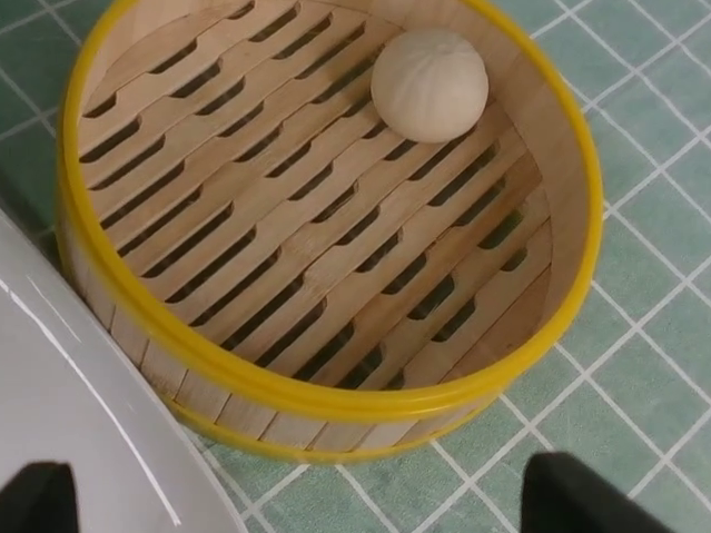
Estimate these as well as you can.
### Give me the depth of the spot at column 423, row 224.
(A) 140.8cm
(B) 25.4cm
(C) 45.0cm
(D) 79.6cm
(C)

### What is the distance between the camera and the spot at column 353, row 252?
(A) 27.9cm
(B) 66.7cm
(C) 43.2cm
(C)

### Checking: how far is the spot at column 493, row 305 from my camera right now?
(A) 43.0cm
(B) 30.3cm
(A)

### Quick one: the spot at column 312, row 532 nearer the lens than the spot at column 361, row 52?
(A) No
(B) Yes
(B)

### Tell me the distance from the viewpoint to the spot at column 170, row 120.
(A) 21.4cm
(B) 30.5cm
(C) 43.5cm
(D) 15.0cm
(C)

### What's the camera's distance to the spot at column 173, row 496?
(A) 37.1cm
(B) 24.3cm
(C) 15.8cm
(A)

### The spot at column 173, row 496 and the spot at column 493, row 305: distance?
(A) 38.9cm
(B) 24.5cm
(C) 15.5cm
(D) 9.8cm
(C)

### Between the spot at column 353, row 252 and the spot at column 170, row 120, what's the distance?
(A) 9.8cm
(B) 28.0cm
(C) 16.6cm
(A)

